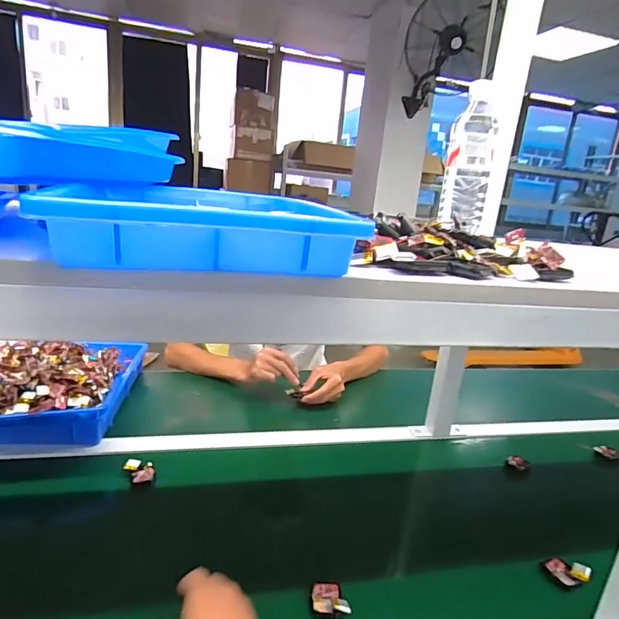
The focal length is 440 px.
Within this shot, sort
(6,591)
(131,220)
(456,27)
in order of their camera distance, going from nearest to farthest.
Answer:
(131,220), (6,591), (456,27)

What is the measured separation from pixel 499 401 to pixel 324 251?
120.0cm

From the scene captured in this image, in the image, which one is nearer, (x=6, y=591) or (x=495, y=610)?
(x=495, y=610)

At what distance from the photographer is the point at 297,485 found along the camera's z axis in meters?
1.050

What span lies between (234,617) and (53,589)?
395 millimetres

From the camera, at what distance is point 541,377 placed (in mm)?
1185

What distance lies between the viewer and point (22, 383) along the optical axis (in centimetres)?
69.4

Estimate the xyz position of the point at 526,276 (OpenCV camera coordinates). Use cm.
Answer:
(19.5, -2.9, 39.4)

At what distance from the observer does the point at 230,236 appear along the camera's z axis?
0.291m

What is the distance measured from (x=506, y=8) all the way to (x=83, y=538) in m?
1.055

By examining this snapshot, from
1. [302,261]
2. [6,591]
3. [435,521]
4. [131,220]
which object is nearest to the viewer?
[131,220]

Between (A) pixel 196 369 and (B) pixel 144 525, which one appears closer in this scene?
(B) pixel 144 525

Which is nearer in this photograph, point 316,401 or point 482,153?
point 482,153

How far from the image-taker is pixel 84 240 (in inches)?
10.32

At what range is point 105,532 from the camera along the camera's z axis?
2.153 ft

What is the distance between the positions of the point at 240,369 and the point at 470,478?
531 millimetres

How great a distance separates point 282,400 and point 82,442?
40.7 centimetres

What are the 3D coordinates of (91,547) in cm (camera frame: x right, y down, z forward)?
(-32.2, 35.1, 64.7)

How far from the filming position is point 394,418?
111.7 cm

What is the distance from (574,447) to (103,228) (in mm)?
1002

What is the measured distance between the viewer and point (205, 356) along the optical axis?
106.7 centimetres

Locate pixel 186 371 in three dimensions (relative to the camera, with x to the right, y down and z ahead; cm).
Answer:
(-29.9, 14.9, 106.3)

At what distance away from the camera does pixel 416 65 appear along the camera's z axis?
2.295 metres
